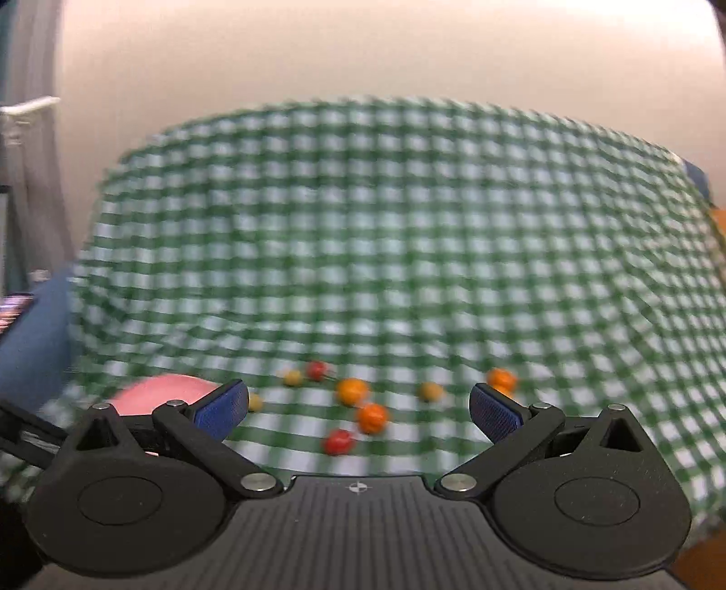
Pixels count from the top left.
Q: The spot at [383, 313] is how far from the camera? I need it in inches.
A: Roughly 24.7 inches.
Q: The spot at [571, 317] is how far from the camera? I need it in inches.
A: Roughly 21.0 inches.
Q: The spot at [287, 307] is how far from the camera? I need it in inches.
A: Roughly 25.9 inches.
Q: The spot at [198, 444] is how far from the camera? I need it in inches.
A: Roughly 2.7 inches.
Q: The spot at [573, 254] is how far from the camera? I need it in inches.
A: Roughly 23.6 inches.
